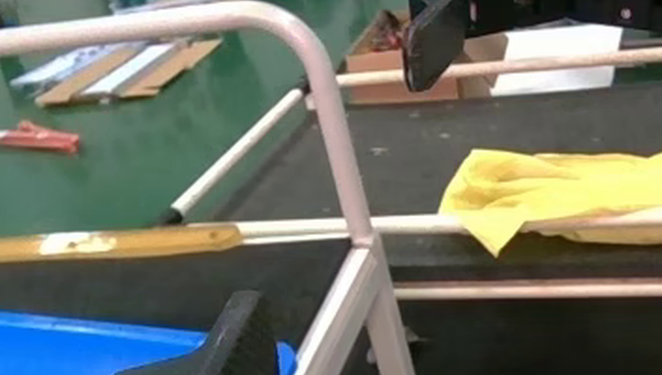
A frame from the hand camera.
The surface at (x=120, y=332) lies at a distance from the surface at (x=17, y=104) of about 14 ft.
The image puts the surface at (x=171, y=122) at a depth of 14 ft.
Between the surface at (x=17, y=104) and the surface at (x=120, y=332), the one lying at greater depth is the surface at (x=17, y=104).
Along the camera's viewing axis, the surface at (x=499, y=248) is 4 ft out.
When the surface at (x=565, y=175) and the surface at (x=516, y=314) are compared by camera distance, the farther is the surface at (x=516, y=314).
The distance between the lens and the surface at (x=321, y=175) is 5 ft.
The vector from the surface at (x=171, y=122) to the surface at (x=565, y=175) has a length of 11 ft.
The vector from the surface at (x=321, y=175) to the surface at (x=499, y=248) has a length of 2 ft.
